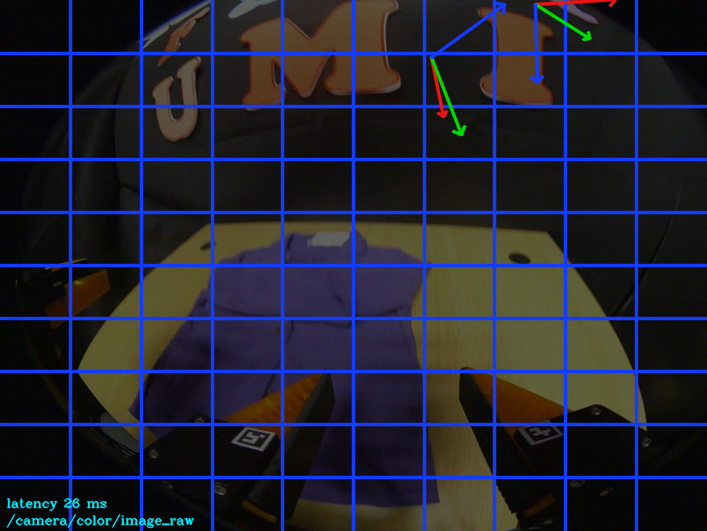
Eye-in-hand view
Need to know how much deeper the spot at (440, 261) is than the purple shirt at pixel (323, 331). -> Around 14.2 centimeters.
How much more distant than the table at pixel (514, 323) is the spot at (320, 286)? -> Around 9.5 centimeters.
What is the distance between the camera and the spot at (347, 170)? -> Around 54.6 centimeters.
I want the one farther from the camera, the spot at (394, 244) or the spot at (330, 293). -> The spot at (394, 244).
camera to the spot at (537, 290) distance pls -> Around 36.9 centimeters.
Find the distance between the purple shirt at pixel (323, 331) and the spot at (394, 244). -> Around 29.8 centimeters.
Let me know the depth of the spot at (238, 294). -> Around 41.7 centimeters.
